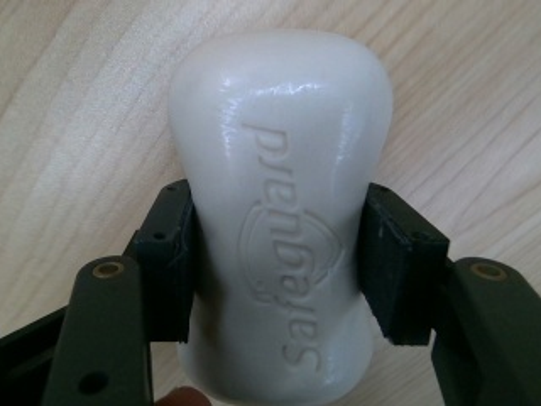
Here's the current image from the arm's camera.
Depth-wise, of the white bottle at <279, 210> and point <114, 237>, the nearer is the white bottle at <279, 210>.
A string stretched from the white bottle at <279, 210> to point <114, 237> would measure 6.0 centimeters.
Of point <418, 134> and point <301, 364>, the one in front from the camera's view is point <301, 364>.
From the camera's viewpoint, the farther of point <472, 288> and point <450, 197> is point <450, 197>.
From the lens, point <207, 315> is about 8.0 centimeters away.
